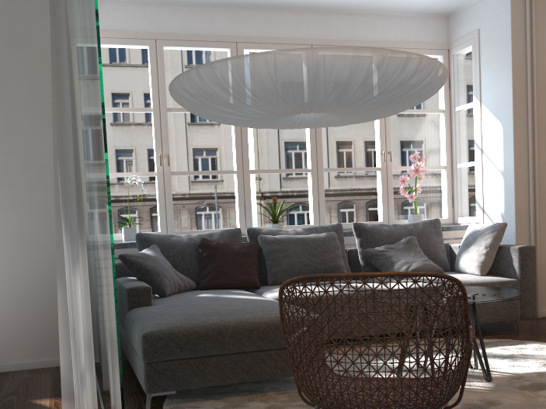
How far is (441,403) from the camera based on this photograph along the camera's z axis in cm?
237

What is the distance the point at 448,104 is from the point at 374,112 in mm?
3258

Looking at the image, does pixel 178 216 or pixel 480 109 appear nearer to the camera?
pixel 480 109

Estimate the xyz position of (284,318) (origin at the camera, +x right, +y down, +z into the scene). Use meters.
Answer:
(0.04, 0.42, 2.49)

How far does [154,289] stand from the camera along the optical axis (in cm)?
467

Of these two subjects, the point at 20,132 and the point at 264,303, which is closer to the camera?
the point at 264,303

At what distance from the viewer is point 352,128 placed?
2199 inches

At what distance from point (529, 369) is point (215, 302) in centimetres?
186

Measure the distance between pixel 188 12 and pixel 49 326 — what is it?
290 cm

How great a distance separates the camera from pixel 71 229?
300cm

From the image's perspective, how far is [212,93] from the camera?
10.9ft

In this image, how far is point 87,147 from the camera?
10.4ft

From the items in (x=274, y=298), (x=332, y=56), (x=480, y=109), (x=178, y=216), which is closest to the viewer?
(x=332, y=56)

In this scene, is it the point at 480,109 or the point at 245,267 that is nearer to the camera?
the point at 245,267

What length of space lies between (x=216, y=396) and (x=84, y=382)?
81cm

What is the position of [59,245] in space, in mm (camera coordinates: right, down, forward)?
(-929, 181, 3002)

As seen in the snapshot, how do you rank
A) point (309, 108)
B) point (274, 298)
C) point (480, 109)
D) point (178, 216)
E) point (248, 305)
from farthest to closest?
point (178, 216)
point (480, 109)
point (274, 298)
point (248, 305)
point (309, 108)

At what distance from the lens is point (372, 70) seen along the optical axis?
10.3 ft

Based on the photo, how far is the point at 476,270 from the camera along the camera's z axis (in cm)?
521

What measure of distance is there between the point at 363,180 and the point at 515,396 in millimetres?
52555

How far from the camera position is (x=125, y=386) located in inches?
154

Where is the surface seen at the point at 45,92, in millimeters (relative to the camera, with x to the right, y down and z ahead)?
(-1514, -736, 4704)

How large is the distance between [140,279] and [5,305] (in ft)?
2.97
